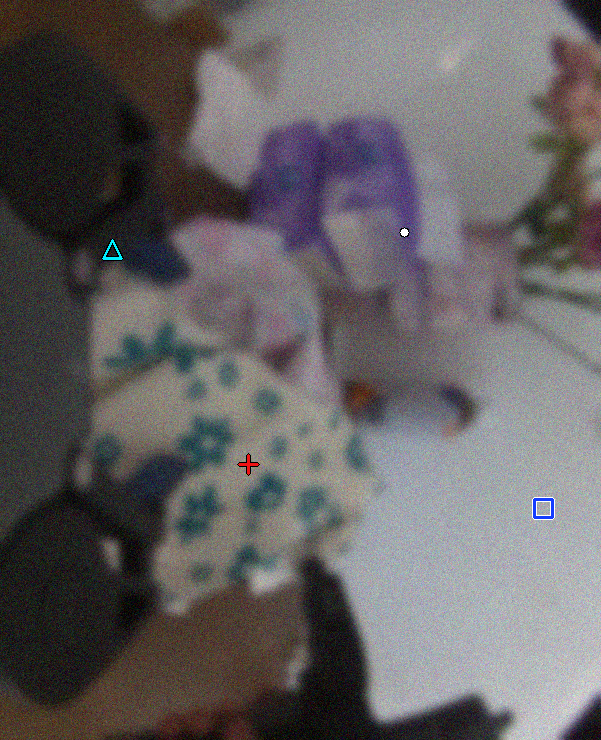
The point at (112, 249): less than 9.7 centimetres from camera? yes
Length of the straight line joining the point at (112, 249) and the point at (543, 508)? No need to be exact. 50 centimetres
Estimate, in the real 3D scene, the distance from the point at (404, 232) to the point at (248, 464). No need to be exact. 19 centimetres
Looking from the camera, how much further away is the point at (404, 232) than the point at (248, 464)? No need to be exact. 4 centimetres
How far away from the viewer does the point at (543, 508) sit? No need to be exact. 34 centimetres
